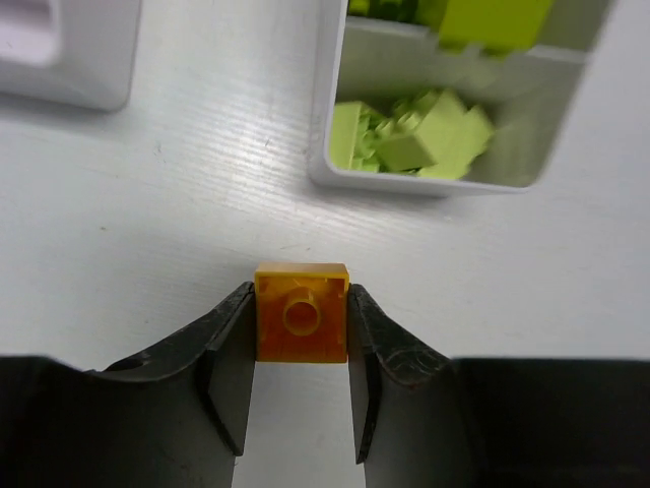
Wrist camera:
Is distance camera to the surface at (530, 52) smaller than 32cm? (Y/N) Y
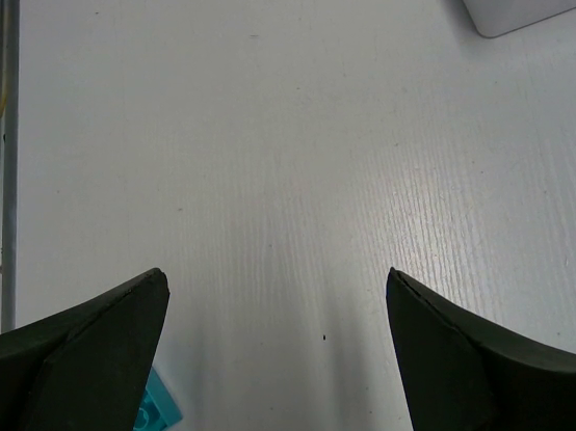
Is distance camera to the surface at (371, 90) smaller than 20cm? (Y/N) N
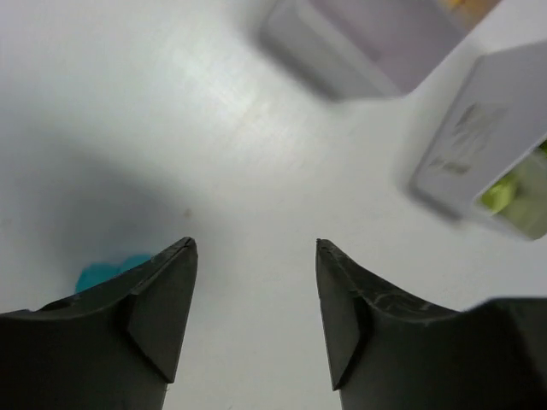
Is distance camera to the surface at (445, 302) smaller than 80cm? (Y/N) Y
